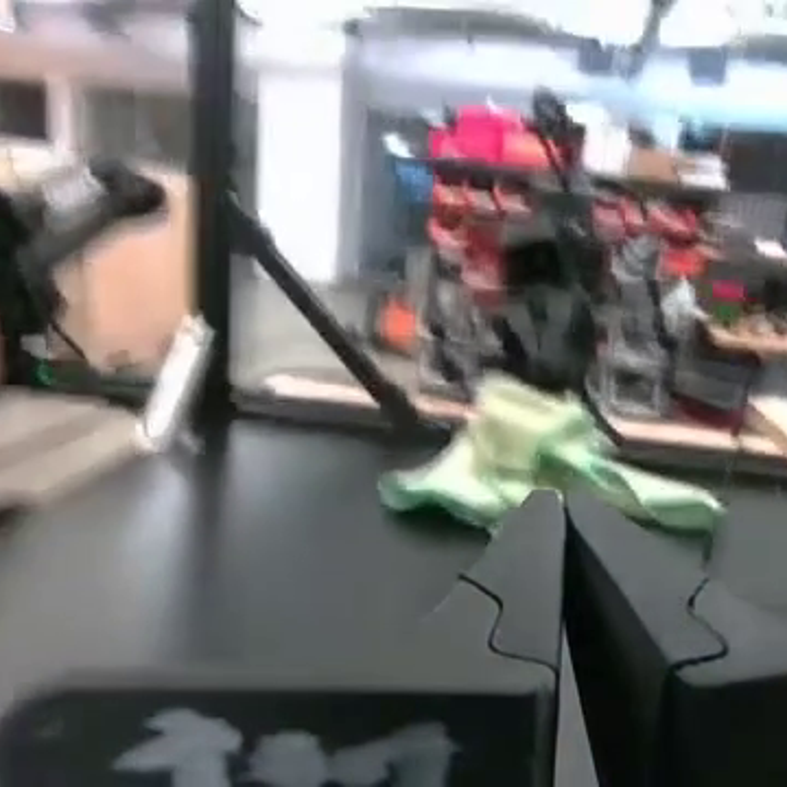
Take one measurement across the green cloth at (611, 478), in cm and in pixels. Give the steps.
Real span ≈ 24.1 cm
Opposite edges: (450, 443), (719, 503)
Span in the image = √((719 - 450)² + (503 - 443)²) = 276 px
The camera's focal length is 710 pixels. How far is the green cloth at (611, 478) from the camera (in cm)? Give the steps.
Depth = focal length × real span / span in the image = 710 × 24.1 / 276 = 62.0 cm
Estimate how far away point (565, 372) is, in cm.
55.0
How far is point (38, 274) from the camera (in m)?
0.778
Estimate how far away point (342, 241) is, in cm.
437.6
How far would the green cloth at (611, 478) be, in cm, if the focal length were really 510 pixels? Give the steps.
Depth = focal length × real span / span in the image = 510 × 24.1 / 276 = 44.5 cm
